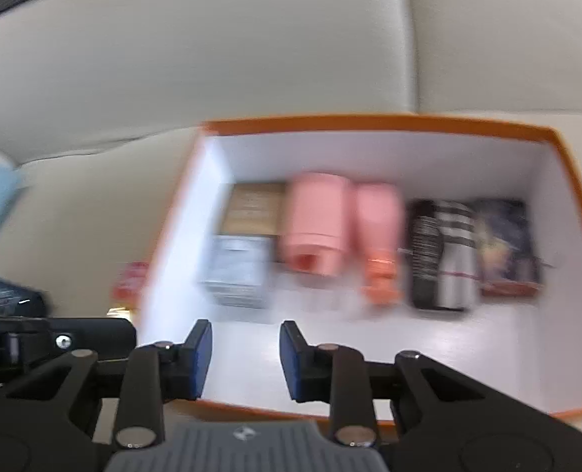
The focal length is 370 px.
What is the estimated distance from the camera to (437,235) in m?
0.34

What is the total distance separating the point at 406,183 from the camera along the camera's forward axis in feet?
1.18

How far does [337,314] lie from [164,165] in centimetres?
33.6

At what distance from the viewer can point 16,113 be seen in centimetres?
55.2

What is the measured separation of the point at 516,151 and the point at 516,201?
6.6cm

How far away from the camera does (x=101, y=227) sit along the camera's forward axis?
0.45 m

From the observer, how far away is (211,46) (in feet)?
1.54

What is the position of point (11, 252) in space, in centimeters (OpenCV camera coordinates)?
(-42.4, 2.2, 45.4)

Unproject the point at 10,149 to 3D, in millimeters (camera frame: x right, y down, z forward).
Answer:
(-593, -193, 618)

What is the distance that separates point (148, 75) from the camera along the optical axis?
502 mm

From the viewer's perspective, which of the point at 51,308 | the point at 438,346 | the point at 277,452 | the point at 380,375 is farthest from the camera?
the point at 51,308

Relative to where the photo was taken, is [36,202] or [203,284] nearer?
[203,284]

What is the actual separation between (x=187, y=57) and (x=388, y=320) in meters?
0.44

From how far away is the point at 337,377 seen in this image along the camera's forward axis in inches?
3.20

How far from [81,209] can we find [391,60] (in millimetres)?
486

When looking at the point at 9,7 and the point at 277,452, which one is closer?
the point at 277,452

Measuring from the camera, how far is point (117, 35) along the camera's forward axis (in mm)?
459

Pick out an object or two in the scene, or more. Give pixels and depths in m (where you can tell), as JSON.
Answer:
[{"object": "plaid case", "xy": [443, 253], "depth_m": 0.331}, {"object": "clear case", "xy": [236, 271]}, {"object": "dark picture box", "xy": [508, 243], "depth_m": 0.324}, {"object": "brown box", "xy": [256, 209], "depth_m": 0.362}, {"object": "beige sofa", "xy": [253, 34], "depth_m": 0.454}, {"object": "large pink bottle", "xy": [316, 224], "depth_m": 0.332}]
